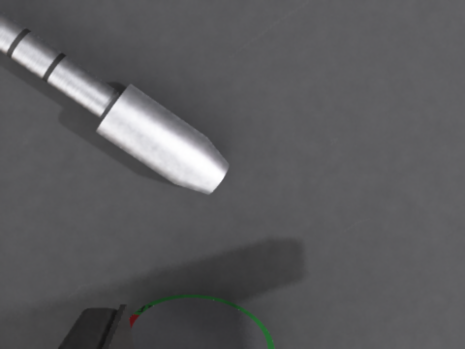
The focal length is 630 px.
Question: Sideways and up-down adjustment to point the claw at the plug? Roughly is fine.
Answer: left 37 mm, up 27 mm

Question: my fingertips and point (31, 59), less than 30 mm apart?
Answer: no

Question: State whether point (437, 189) appears left or right of the gripper.
Answer: right

Question: Does point (212, 306) lie closer than 82 mm to the tips of the claw?
Answer: yes

